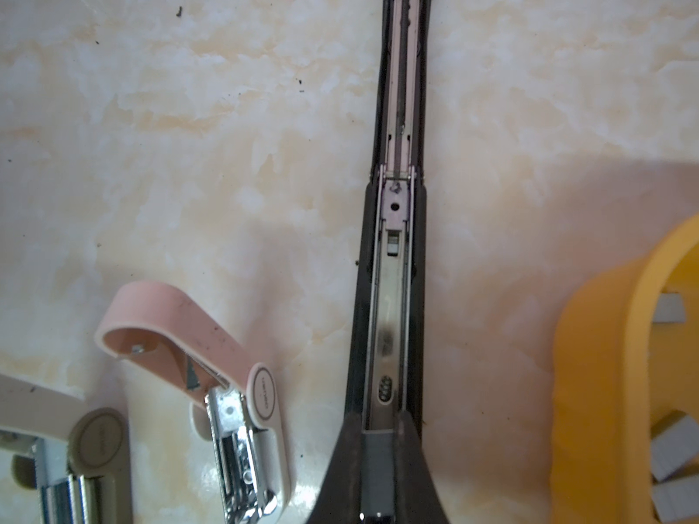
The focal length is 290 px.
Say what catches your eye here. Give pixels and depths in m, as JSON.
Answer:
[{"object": "flat grey strip", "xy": [377, 457], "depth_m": 0.080}, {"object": "staples", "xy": [676, 442], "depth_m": 0.109}]

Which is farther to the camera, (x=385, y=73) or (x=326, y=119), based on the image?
(x=326, y=119)

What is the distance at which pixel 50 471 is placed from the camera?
0.446 feet

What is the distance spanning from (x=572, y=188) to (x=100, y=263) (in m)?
0.258

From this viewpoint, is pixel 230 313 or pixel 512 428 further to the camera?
pixel 230 313

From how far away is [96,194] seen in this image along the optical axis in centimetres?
18.5

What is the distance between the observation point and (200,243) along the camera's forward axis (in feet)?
0.556

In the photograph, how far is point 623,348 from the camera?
7.2 cm

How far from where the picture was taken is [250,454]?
0.129 metres

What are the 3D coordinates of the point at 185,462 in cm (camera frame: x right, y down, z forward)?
(-7.8, 9.0, 14.8)

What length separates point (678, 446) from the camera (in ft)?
0.356

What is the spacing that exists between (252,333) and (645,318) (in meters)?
0.154

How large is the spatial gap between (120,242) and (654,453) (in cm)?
27.5

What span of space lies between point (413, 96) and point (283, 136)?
78 mm

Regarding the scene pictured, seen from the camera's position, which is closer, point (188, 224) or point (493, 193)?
point (493, 193)

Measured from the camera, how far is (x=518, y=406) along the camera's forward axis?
129mm

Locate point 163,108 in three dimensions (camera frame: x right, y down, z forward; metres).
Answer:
(-0.112, -0.088, 0.191)

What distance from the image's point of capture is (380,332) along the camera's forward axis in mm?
120
